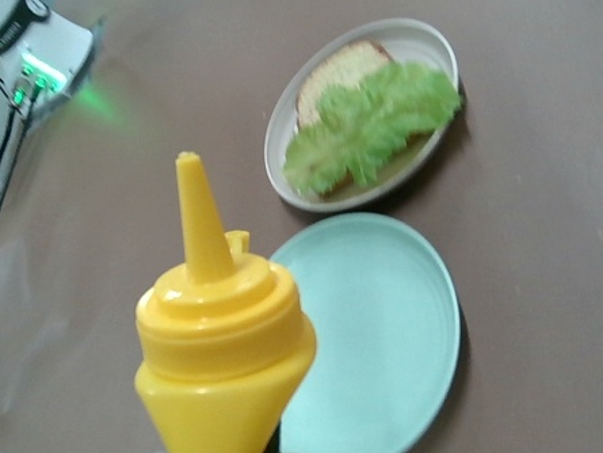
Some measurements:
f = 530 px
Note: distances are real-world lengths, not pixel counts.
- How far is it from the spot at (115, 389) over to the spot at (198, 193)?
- ~49.9 cm
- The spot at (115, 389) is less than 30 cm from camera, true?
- no
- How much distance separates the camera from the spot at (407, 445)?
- ~32.1 cm
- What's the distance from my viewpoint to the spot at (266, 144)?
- ~53.0 cm
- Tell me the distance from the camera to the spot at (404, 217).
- ~42.7 cm
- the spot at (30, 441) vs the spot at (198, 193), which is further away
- the spot at (30, 441)
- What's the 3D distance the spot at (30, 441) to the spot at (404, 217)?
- ~50.6 cm
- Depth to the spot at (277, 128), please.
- ~53.6 cm
